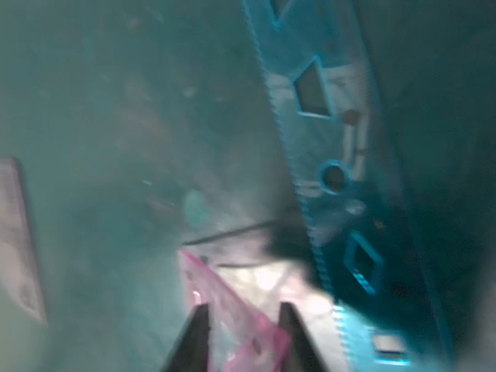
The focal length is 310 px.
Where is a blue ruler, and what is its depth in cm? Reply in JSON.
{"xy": [316, 72], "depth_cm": 9.5}
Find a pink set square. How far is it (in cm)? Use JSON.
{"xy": [233, 359], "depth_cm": 12.8}
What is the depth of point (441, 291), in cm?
8.8
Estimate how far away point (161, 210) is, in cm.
13.7
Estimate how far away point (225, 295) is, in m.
0.13
